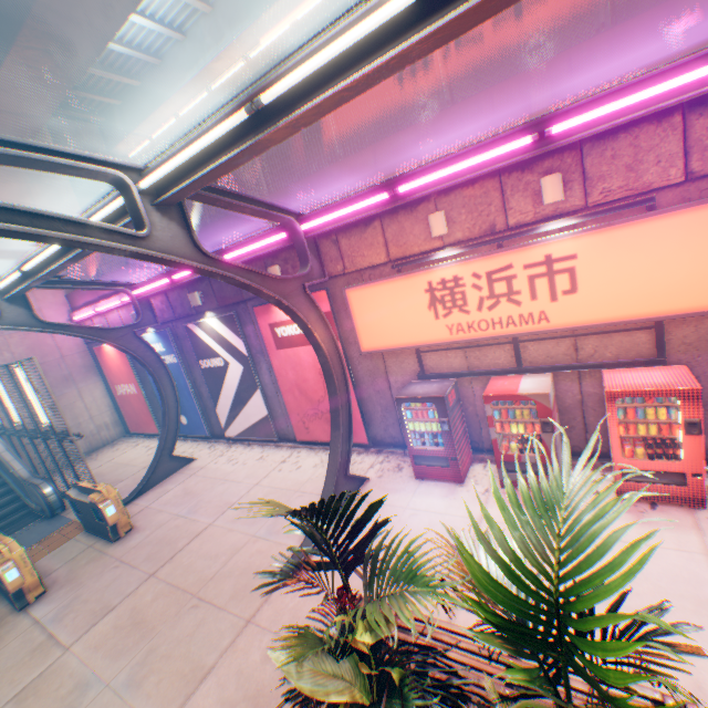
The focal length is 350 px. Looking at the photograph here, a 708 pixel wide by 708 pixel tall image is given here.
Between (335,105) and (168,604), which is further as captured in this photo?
(168,604)

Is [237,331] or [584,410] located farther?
[237,331]

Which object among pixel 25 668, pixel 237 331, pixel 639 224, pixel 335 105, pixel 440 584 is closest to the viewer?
pixel 440 584

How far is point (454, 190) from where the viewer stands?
21.9ft

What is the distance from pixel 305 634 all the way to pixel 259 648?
3563 millimetres

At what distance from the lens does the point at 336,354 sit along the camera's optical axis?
809 centimetres

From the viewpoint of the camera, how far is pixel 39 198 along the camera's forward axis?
1563 cm

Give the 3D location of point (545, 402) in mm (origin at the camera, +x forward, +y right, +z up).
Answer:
(6098, 3306, -829)

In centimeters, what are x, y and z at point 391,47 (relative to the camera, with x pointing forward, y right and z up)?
(293, 31, 254)

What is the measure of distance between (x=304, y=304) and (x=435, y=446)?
4148 mm

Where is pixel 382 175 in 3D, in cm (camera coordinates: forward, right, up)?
(729, 58, 368)

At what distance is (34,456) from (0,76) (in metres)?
13.8

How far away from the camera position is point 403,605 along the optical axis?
2.51 meters

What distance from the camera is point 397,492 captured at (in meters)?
7.78

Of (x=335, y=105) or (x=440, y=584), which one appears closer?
(x=440, y=584)

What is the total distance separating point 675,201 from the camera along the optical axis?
17.3 ft

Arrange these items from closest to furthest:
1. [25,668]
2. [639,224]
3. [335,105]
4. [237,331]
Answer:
[335,105] → [639,224] → [25,668] → [237,331]

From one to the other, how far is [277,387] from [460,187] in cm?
748

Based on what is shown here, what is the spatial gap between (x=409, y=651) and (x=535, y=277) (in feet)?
18.9

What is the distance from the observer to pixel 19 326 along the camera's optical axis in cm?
896

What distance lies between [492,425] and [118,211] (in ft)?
24.1

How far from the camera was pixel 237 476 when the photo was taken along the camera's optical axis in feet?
34.4

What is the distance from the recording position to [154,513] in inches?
380
